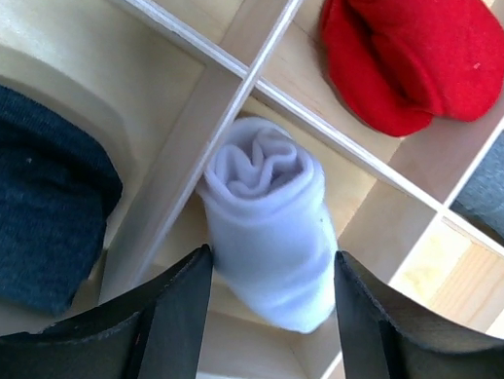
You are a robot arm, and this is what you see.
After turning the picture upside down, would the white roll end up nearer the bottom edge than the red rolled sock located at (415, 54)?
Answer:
no
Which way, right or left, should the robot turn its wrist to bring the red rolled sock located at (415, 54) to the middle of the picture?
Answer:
right
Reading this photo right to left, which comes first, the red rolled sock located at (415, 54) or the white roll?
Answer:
the red rolled sock
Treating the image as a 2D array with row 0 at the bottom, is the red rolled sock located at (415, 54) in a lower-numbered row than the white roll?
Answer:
no
